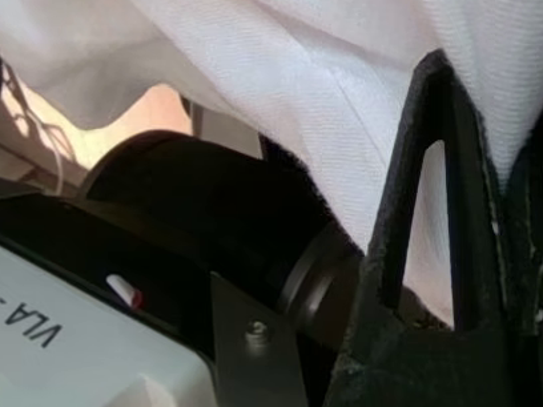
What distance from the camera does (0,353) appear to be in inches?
15.66

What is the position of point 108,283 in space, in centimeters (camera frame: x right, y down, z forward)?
(-7.2, 3.6, 41.7)

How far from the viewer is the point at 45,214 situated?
471mm

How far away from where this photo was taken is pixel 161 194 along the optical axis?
50.1 cm

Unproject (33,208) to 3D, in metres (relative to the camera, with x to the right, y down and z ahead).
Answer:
(-0.122, 0.001, 0.480)

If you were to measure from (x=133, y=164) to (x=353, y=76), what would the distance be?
1.250ft

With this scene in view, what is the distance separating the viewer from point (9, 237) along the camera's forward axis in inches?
18.01

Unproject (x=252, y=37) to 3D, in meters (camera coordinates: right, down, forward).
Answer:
(-0.004, -0.034, 0.174)

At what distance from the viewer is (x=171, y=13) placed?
7.37 inches

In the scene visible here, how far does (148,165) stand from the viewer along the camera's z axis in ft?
1.714

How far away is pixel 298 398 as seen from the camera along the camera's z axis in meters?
0.350

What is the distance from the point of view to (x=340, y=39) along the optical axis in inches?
6.20

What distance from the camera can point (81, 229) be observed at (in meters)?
0.459
